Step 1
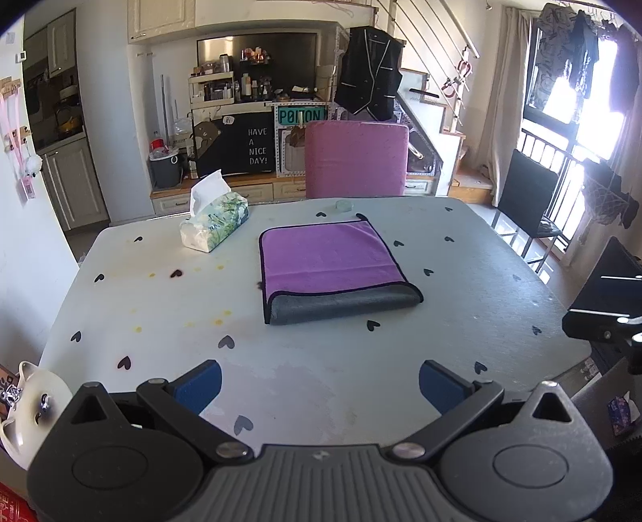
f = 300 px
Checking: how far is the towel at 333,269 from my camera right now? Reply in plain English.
The estimated depth of the towel at 333,269 from the camera is 63 cm.
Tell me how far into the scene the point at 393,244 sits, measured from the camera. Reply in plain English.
From the lens, the point at 393,244 is about 71 cm away.
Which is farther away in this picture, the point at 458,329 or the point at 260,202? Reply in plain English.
In terms of distance to the camera, between the point at 458,329 and the point at 260,202 the larger belongs to the point at 260,202.
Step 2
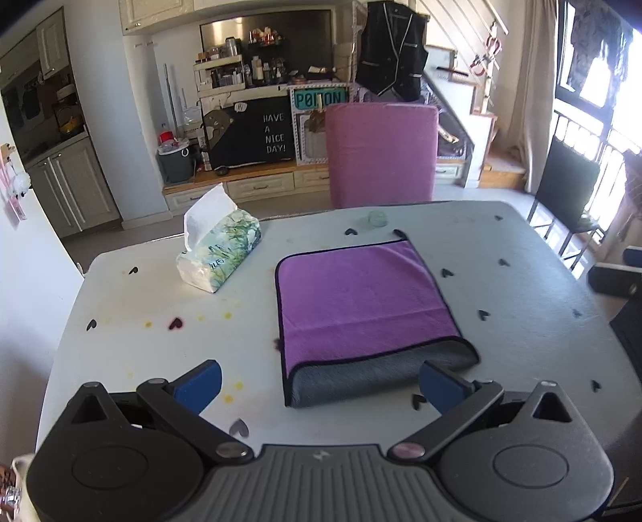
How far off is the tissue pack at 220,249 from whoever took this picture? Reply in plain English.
From the lens, the tissue pack at 220,249 is about 53 cm away.
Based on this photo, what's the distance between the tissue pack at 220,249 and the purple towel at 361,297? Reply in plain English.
Between the tissue pack at 220,249 and the purple towel at 361,297, the distance is 27 cm.
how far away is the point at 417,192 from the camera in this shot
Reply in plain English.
The camera depth at the point at 417,192 is 199 cm.
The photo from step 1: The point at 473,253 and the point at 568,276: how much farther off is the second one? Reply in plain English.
Seen from the camera, the point at 568,276 lies further off than the point at 473,253 by about 122 cm.
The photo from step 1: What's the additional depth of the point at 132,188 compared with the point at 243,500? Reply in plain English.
From the viewpoint, the point at 132,188 is farther than the point at 243,500 by approximately 187 cm.
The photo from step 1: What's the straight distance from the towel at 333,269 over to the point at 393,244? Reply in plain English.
From the towel at 333,269 to the point at 393,244 it is 19 cm.
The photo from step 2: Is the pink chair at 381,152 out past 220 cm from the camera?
nope
